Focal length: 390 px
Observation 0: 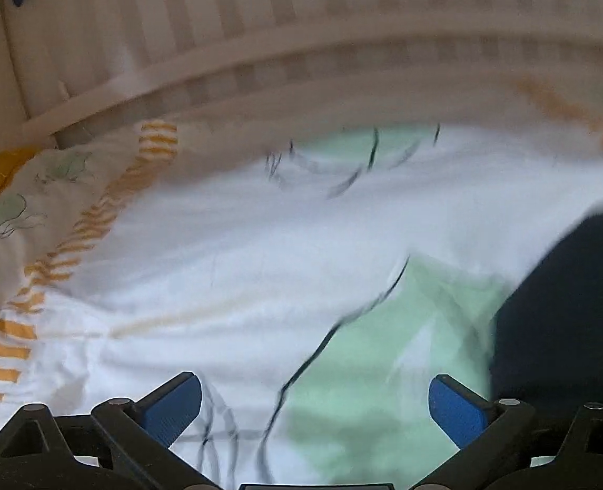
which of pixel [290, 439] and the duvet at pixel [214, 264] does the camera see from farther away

duvet at pixel [214, 264]

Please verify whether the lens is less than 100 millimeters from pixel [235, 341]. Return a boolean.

False

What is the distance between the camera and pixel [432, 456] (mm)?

165

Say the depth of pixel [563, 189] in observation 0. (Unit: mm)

335

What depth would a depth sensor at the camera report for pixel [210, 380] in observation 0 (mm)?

243

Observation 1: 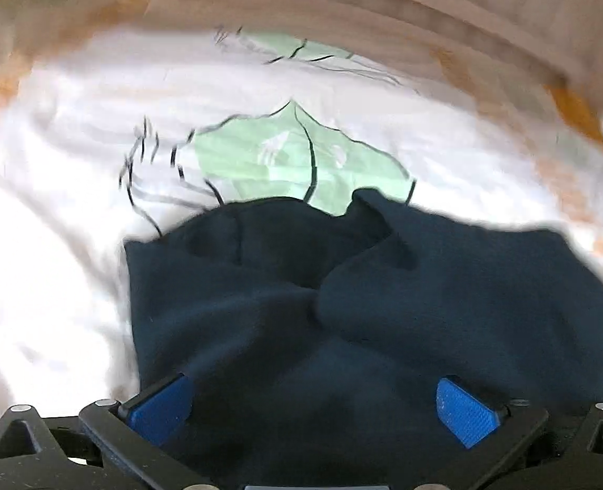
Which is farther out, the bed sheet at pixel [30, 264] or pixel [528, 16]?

pixel [528, 16]

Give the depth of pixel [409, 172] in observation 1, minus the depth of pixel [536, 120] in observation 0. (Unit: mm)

-159

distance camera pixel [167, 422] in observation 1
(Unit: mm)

108

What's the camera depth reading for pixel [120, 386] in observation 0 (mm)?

249

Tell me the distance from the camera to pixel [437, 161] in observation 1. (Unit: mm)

446

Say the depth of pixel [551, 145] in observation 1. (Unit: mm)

679

